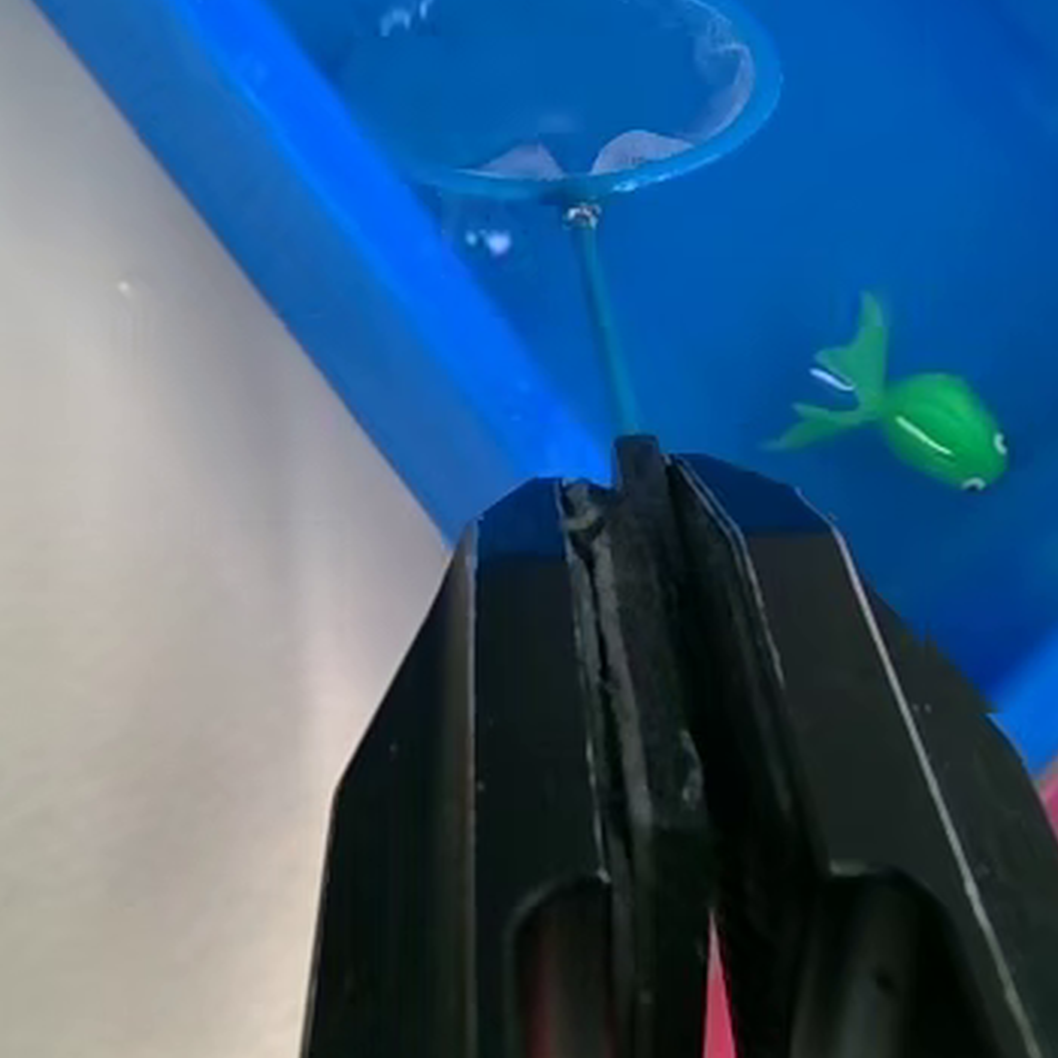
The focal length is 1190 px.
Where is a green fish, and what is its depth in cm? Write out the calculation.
Position in the image: (932, 418)
Edges: (819, 371), (961, 489)
Size in the image = sqrt((961 - 819)^2 + (489 - 371)^2) = 185 px
Actual size: about 3.3 cm
Distance from the camera = focal length * actual size / size in the image = 1190 * 3.3 / 185 = 21.2 cm
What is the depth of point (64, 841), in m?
0.180
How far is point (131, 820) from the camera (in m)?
0.183
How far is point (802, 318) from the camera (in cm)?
21.5
